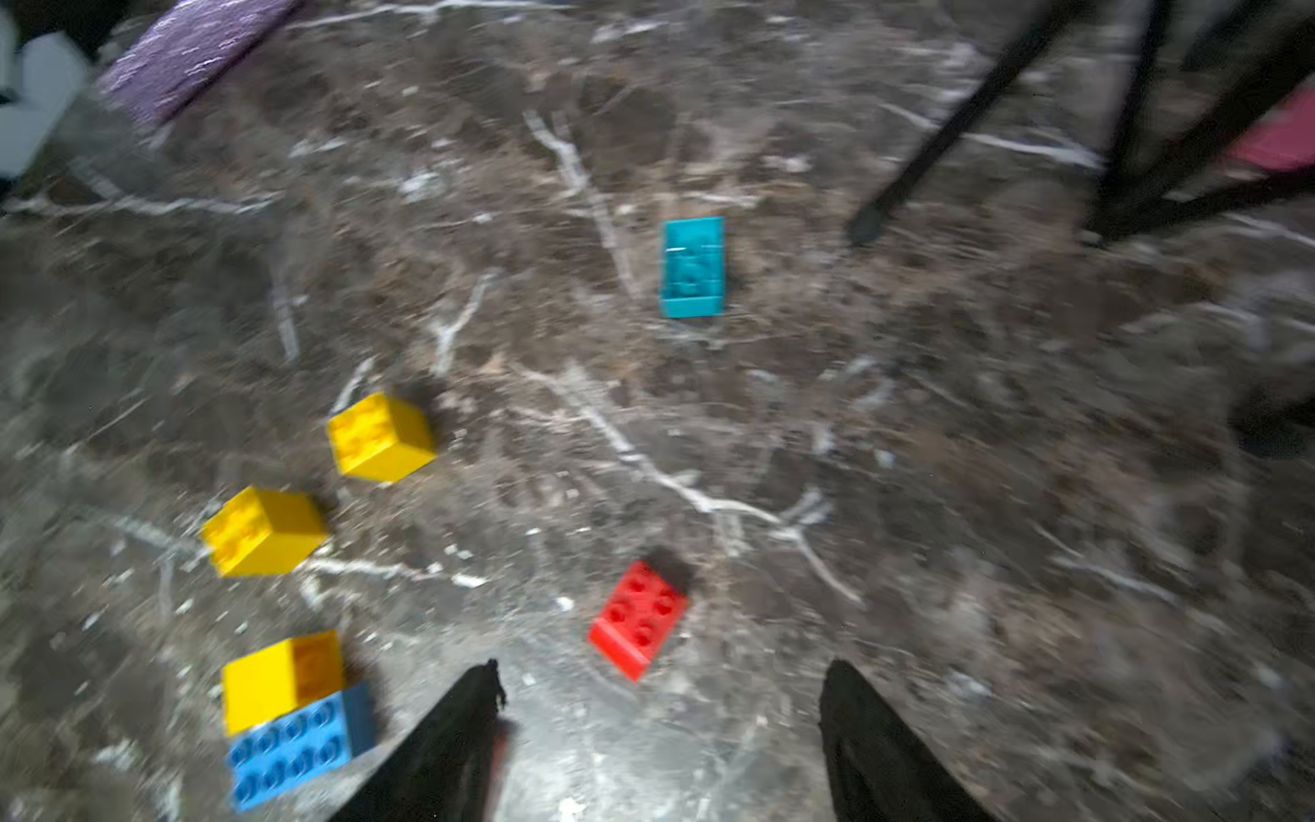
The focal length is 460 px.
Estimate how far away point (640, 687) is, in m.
0.23
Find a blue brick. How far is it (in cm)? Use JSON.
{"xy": [308, 743], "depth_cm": 23.4}
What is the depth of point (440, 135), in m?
0.34
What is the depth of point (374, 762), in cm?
24.6
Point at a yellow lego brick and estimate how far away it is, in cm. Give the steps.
Location: (381, 438)
Opposite edges: (358, 402), (401, 478)
Apparent size = sqrt((401 - 358)^2 + (478 - 402)^2) = 87 px
Real size: about 4.8 cm
Depth = focal length * real size / apparent size = 460 * 4.8 / 87 = 25.4 cm
